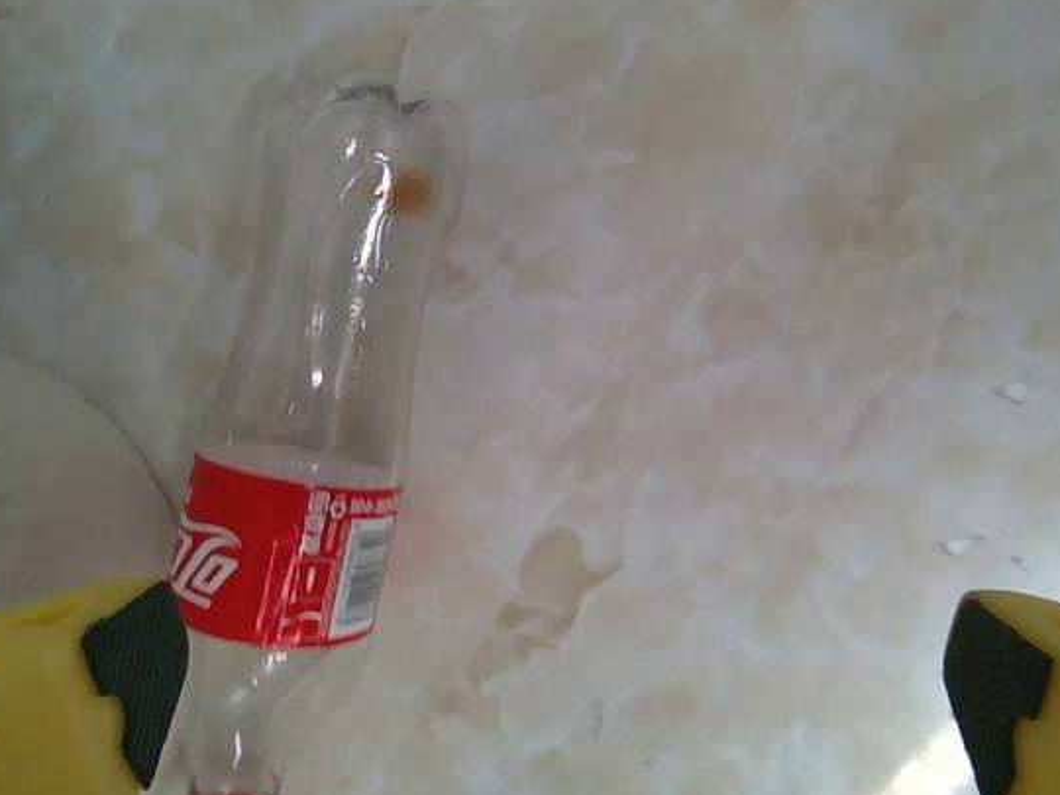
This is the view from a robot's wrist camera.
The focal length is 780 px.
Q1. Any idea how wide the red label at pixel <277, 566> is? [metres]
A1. 0.055 metres

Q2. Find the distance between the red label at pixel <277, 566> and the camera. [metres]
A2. 0.205 metres

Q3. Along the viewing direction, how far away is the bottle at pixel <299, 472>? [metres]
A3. 0.208 metres

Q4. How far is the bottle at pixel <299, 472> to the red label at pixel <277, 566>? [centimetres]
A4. 2.5 centimetres

